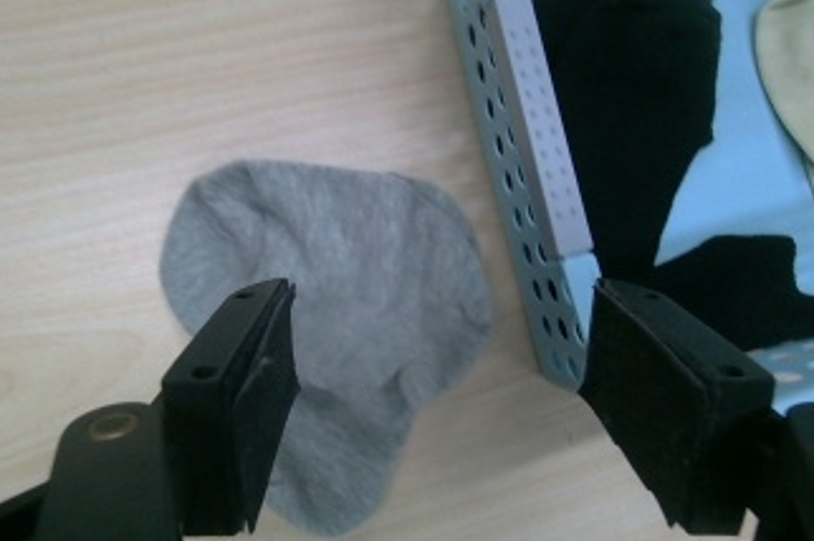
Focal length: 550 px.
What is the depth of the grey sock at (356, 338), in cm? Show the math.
Actual span ≈ 12.7 cm
Opposite edges: (270, 163), (405, 438)
Span in the image = √((405 − 270)² + (438 − 163)²) = 306 px
Depth = focal length × actual span / span in the image = 550 × 12.7 / 306 = 22.8 cm
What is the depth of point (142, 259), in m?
0.217
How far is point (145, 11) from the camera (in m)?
0.218
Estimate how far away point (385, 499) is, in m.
0.232
